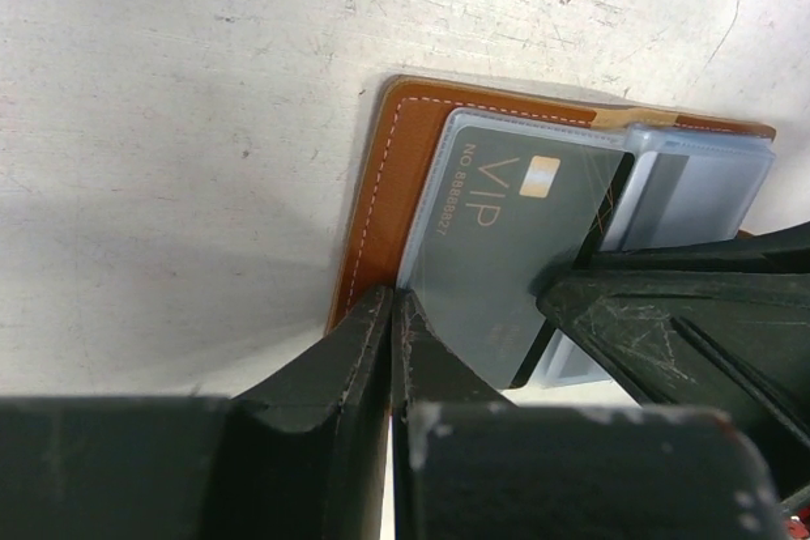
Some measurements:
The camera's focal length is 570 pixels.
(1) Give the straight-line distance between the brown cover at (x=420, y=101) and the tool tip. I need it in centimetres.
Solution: roughly 5.2 cm
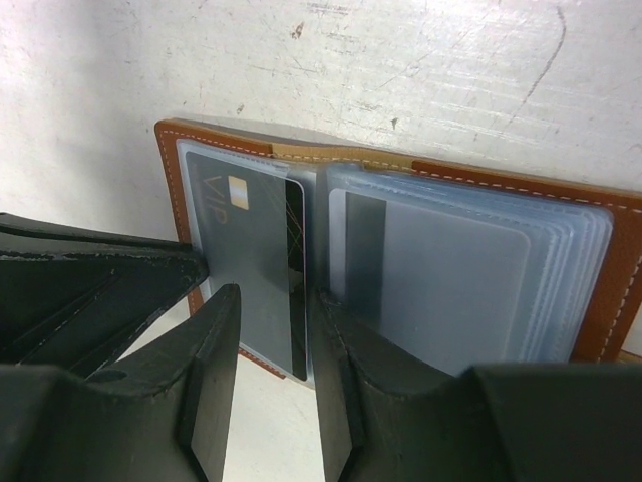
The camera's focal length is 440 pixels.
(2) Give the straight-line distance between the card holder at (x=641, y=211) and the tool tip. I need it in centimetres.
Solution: roughly 10.2 cm
